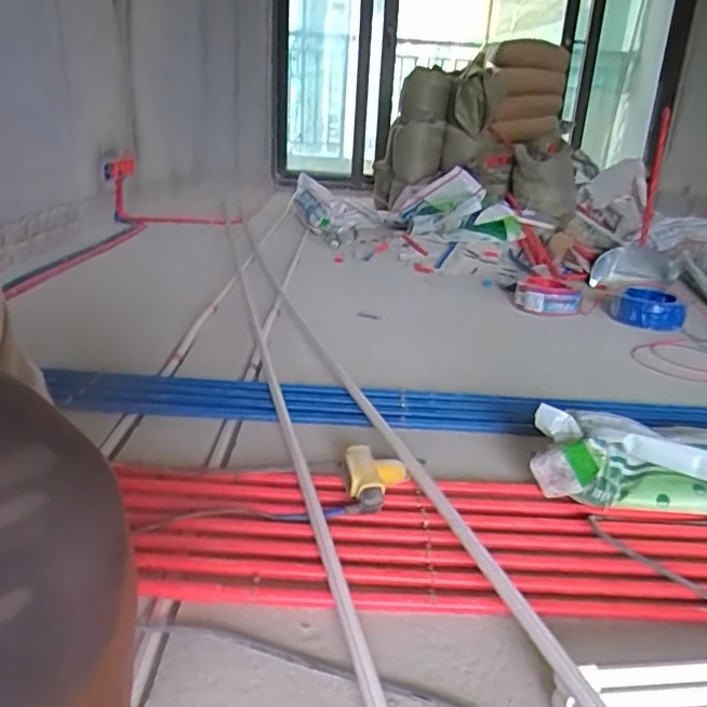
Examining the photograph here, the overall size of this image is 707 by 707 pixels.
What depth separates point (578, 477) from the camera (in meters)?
0.89

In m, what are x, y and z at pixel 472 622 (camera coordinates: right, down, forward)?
(0.142, 0.320, 0.745)

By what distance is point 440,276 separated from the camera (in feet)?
7.92

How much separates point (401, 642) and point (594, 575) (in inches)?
10.97

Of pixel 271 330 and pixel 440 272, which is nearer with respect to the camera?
pixel 271 330

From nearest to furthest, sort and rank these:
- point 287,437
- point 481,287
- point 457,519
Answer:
1. point 457,519
2. point 287,437
3. point 481,287

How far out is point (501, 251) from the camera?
103.07 inches

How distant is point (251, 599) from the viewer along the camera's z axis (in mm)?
749

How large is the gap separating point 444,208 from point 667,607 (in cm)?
215.2

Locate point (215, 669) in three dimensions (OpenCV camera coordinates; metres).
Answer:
(-0.145, 0.333, 0.659)

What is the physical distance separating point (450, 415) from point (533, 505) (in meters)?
0.32

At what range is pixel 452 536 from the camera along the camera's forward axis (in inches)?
33.86

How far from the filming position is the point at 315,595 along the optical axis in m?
0.75

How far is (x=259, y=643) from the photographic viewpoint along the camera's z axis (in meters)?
0.69

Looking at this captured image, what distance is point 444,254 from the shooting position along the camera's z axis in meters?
2.47

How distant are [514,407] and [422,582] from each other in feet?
1.68

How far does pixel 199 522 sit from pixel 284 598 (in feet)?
0.59

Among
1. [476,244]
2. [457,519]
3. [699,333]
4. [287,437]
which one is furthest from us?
[476,244]

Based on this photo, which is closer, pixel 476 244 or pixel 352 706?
pixel 352 706

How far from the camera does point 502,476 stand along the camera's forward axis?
3.511 ft

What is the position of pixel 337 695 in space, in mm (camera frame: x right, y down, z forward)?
(-16, 349, 638)

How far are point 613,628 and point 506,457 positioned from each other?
1.253ft

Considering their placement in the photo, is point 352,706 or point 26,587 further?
point 352,706
